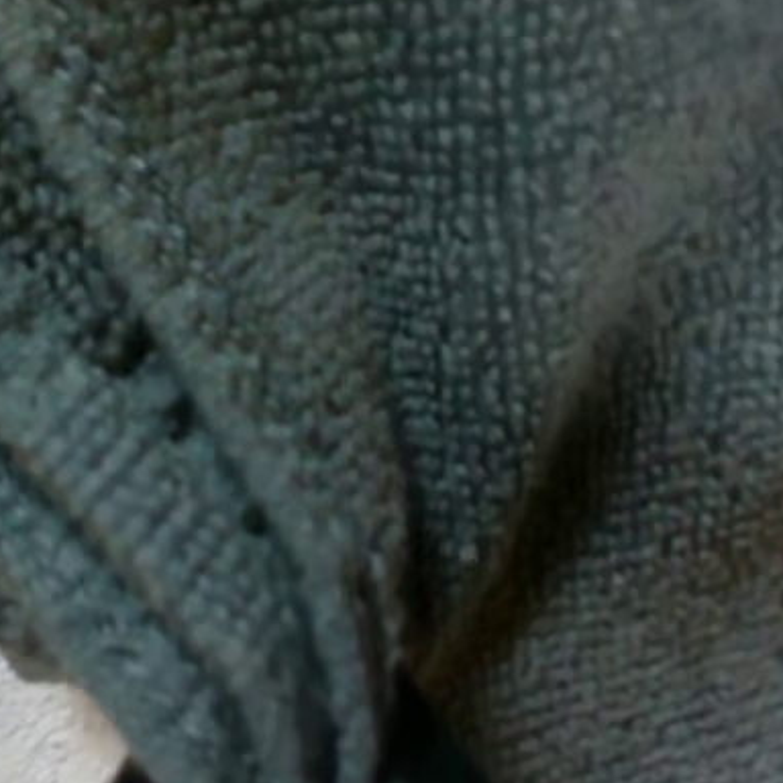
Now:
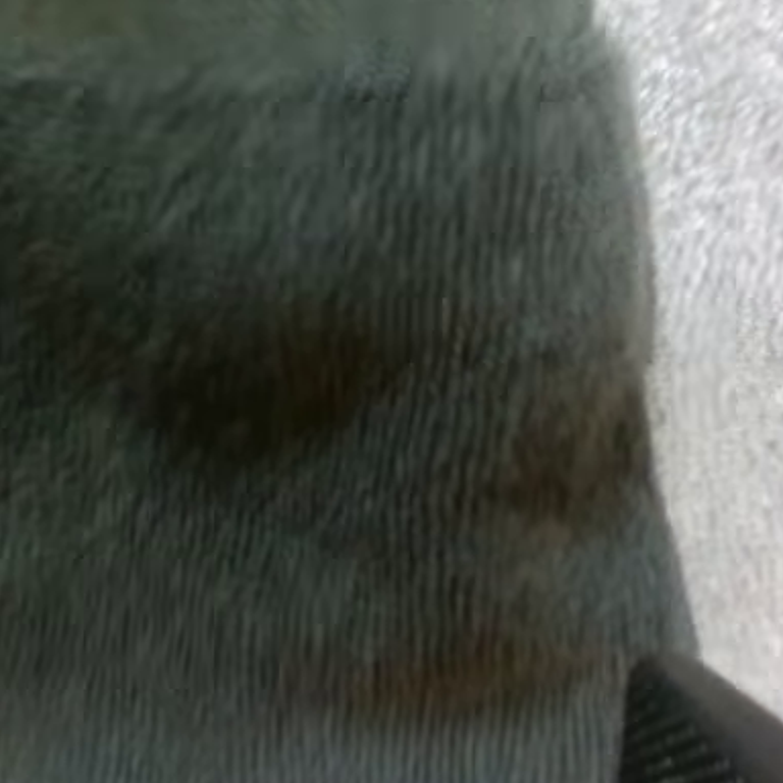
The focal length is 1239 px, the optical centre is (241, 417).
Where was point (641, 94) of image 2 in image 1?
out of view
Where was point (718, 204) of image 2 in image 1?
out of view
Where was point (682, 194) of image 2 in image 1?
out of view
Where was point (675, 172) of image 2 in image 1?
out of view
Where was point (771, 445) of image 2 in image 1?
out of view
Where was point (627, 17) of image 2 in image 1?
out of view
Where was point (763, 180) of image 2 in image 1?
out of view
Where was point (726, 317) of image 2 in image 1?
out of view
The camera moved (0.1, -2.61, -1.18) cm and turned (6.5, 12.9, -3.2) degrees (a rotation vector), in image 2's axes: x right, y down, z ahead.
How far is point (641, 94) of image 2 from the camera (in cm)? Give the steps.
Same point in image 1: out of view, so can't triangulate
Estimated depth ≈ 18.1 cm
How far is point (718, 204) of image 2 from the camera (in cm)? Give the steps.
Same point in image 1: out of view, so can't triangulate
Estimated depth ≈ 18.4 cm
